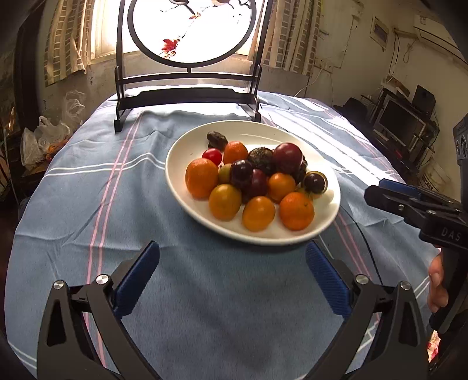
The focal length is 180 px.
**Is it the larger yellow-orange fruit at x=202, y=172 or the white plate at x=254, y=135 that's farther from the camera?**
white plate

**In this image, is the larger yellow-orange fruit at x=202, y=172 narrower than 8 centimetres? Reply YES or NO.**
YES

**camera to the red cherry tomato at x=208, y=153 distance pls
Measure in cm. Number only.**
24.9

